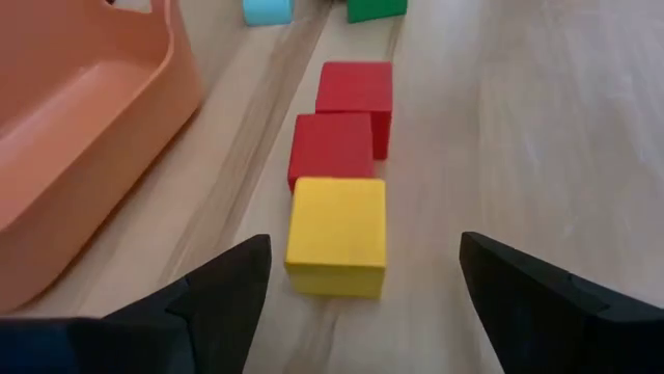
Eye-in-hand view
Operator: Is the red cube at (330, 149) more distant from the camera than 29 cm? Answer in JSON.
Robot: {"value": false}
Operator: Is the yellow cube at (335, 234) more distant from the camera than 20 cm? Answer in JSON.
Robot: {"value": false}
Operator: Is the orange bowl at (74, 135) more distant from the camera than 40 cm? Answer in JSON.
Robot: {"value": false}
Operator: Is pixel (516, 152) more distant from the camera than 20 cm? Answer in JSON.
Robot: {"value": false}
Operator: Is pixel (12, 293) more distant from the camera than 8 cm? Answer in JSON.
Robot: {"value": true}
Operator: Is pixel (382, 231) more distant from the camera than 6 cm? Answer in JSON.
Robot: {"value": true}
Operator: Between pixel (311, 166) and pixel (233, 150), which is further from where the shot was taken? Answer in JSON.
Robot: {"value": "pixel (233, 150)"}
